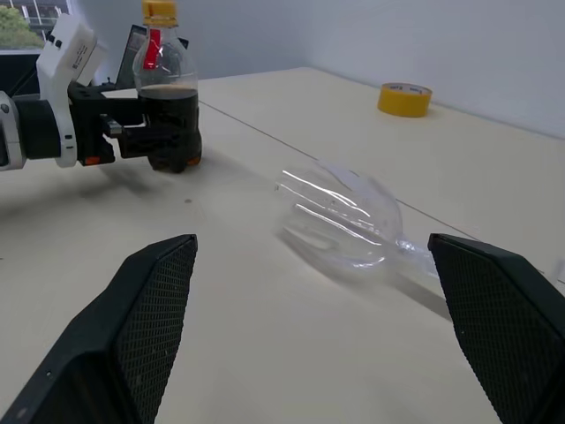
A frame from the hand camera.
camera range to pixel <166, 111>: 33 cm
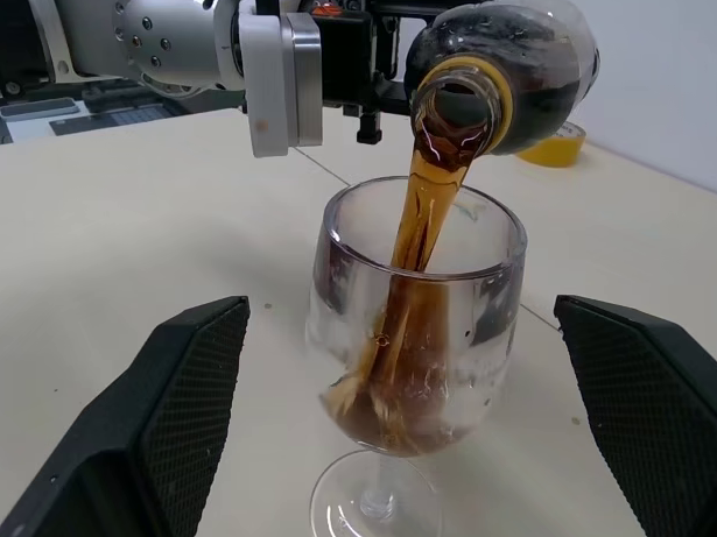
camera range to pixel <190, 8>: 21 cm
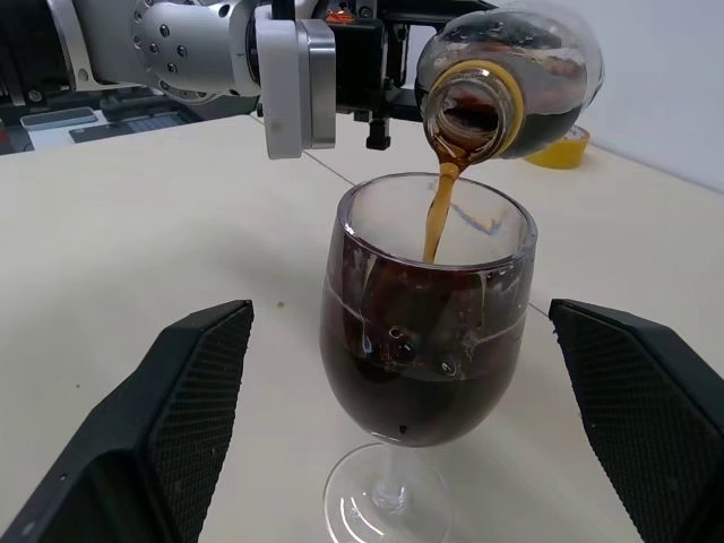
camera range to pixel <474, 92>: 14 cm
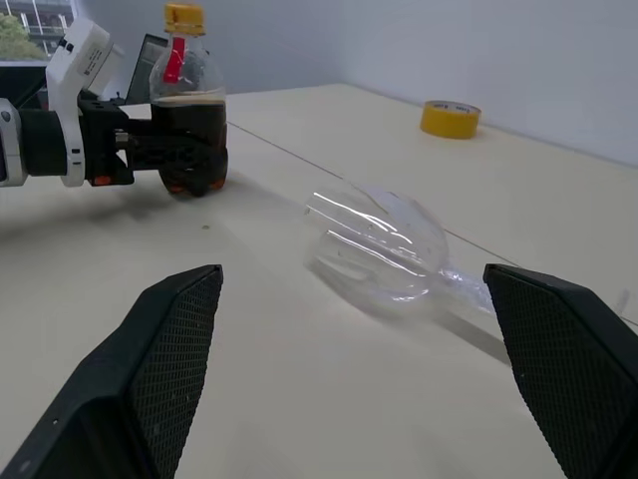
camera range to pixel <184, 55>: 32 cm
